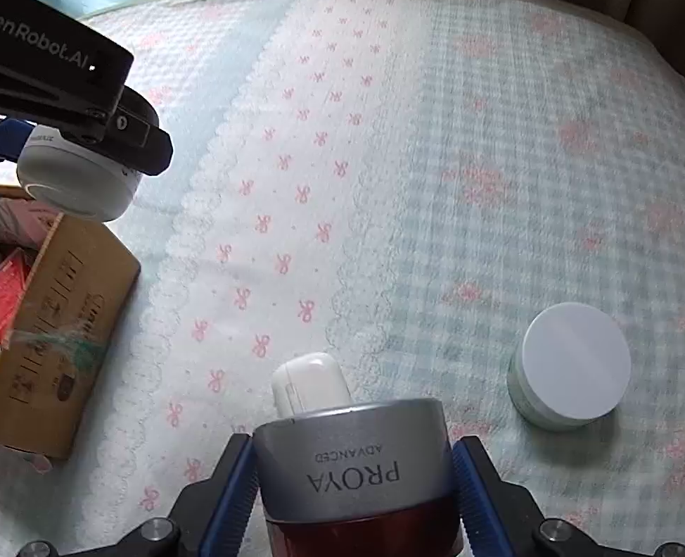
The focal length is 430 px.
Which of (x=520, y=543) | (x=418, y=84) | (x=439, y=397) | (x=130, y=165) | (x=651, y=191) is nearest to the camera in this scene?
(x=520, y=543)

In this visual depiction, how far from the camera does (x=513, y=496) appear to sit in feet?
0.258

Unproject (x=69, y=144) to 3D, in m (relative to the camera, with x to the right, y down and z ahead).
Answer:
(-0.096, -0.051, 0.126)

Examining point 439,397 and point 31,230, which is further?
point 31,230

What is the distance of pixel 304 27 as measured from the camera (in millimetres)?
456

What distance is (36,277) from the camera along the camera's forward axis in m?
0.212

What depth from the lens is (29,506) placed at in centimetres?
23.0

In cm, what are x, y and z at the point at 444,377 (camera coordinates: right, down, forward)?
(6.2, 5.9, 25.2)

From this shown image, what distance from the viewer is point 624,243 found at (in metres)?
0.279

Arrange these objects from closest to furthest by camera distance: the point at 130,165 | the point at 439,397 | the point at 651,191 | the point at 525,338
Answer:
the point at 130,165 → the point at 525,338 → the point at 439,397 → the point at 651,191

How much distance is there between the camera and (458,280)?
0.921ft

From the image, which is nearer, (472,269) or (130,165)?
(130,165)

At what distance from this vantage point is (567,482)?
20.8 cm

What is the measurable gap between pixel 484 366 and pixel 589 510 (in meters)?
0.113

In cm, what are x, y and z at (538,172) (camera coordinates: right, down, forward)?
(15.7, -9.0, 31.8)

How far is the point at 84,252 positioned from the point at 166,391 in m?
0.111

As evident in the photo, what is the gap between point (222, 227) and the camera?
325mm

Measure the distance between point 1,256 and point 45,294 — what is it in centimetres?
21.3

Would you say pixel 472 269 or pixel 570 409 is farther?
pixel 472 269

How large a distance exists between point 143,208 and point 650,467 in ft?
1.425

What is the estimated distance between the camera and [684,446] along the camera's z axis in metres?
0.201

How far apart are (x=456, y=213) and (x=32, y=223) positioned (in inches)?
13.05

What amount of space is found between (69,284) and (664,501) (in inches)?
16.16
